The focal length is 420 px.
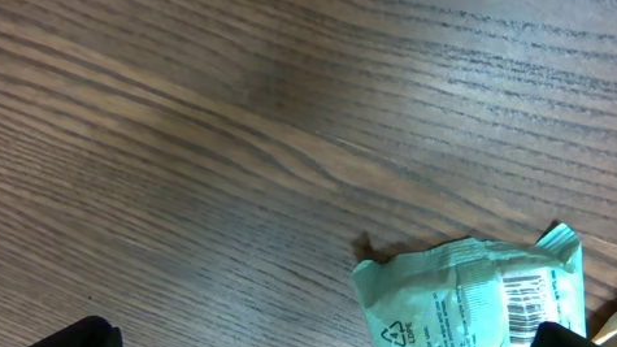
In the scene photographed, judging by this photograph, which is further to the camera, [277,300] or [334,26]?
[277,300]

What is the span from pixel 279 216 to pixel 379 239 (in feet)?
0.132

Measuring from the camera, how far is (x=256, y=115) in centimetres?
15.9

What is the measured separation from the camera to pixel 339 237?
16.6cm

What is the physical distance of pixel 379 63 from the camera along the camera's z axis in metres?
0.149

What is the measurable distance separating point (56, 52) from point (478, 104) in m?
0.158

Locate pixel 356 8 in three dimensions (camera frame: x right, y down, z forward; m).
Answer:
(0.016, -0.056, 0.146)

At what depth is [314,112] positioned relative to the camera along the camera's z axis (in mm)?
156

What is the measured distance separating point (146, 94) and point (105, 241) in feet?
0.219

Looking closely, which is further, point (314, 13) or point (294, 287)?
point (294, 287)

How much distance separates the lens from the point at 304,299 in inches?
6.86

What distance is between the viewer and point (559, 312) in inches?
5.53

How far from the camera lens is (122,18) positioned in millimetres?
157

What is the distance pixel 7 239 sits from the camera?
0.187 metres

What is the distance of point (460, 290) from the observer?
0.144 m

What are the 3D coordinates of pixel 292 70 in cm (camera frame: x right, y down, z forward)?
(-0.6, -3.7, 15.3)

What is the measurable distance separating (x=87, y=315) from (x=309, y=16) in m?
0.163

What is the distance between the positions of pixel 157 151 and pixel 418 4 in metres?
0.110

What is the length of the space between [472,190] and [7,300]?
0.698ft

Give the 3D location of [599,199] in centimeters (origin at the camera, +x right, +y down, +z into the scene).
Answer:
(10.5, 0.9, 14.9)

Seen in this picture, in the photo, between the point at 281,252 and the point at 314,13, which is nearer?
the point at 314,13
